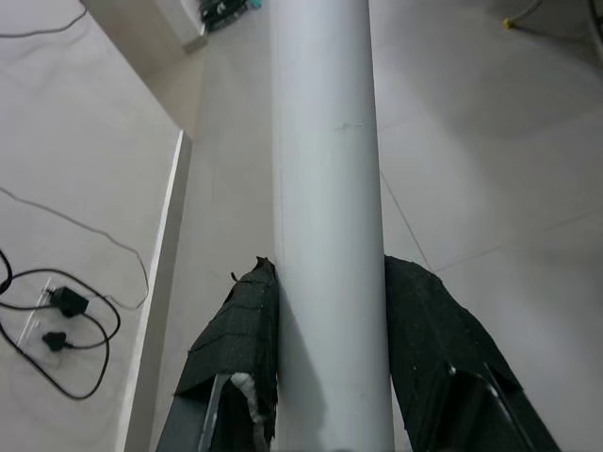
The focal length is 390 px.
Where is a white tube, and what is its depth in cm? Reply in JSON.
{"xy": [334, 374], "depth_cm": 7.8}
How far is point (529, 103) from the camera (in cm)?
92.5
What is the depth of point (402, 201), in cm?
90.8
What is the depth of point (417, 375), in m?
0.070
